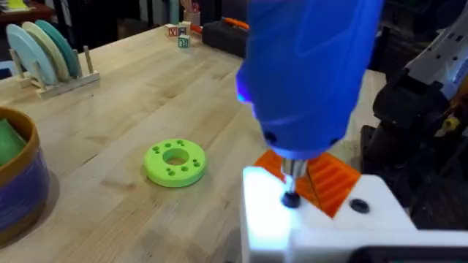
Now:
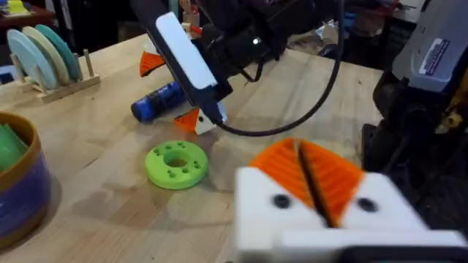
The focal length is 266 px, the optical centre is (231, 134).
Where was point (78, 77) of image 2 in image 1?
[77, 73]
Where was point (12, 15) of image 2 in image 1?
[11, 10]
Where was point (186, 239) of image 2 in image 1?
[185, 237]
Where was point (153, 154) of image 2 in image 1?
[153, 152]
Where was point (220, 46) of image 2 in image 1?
moved
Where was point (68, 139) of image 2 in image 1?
[66, 136]
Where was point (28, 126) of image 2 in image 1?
[27, 122]
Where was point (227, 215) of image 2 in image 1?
[225, 214]
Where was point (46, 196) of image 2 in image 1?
[44, 192]
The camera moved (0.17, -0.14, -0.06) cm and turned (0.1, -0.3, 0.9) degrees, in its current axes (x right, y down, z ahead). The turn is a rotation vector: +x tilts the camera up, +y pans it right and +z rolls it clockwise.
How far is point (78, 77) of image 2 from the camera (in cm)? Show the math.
In image 1: (77, 73)
Lens distortion: small
Corrected for the turn = (77, 73) rotated by (-0.1, 0.3, -0.9) degrees = (78, 76)
Shift in y = 76 − 77 = -1 px, too small to triangulate
Depth ≈ 53.8 cm
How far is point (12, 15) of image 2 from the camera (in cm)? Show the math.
In image 1: (11, 10)
Lens distortion: small
Corrected for the turn = (11, 10) rotated by (-0.1, 0.3, -0.9) degrees = (12, 15)
Shift in x = 12 − 12 = 0 px, too small to triangulate
Depth ≈ 120.3 cm
